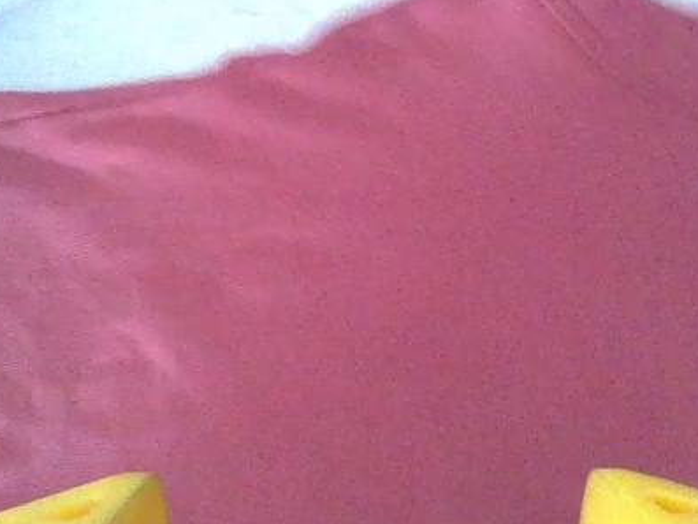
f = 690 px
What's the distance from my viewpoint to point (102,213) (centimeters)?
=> 26.6 cm
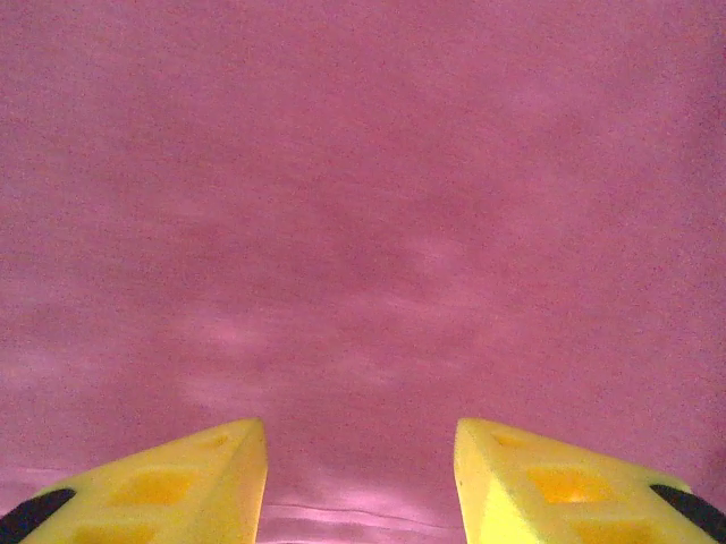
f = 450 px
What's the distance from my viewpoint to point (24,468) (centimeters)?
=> 13.1 cm
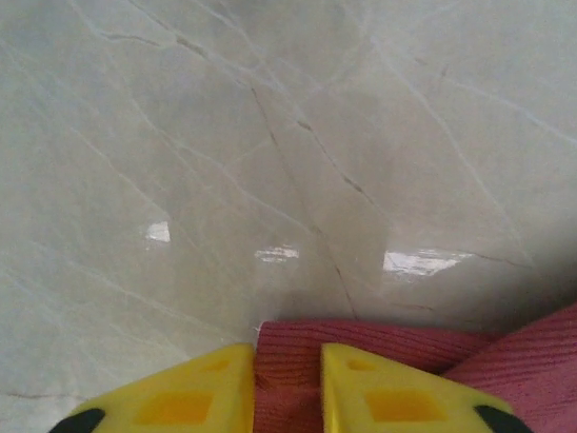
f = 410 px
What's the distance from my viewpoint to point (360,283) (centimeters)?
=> 9.4 cm
